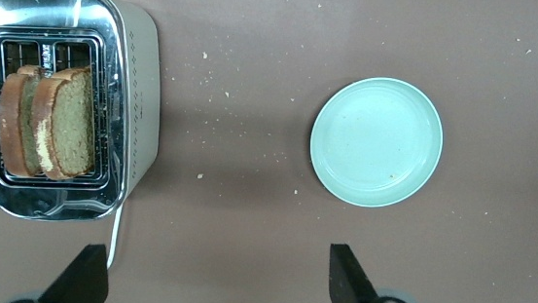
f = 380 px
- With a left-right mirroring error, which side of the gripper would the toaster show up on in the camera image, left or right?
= right
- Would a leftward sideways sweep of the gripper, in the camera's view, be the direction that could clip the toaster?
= yes
